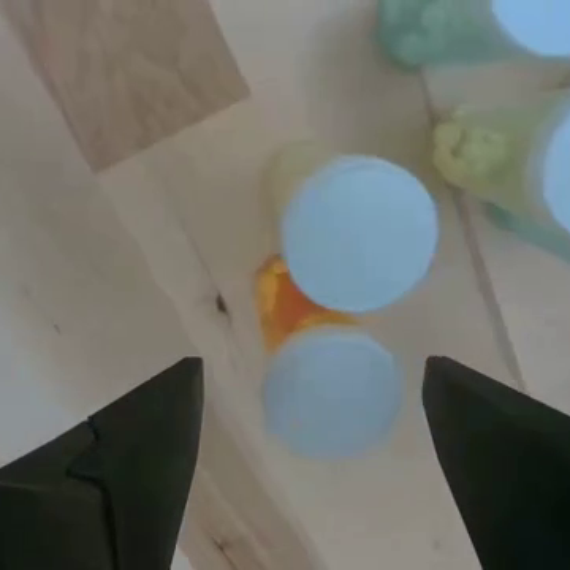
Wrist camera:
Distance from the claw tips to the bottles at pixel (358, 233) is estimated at 0.037 m.
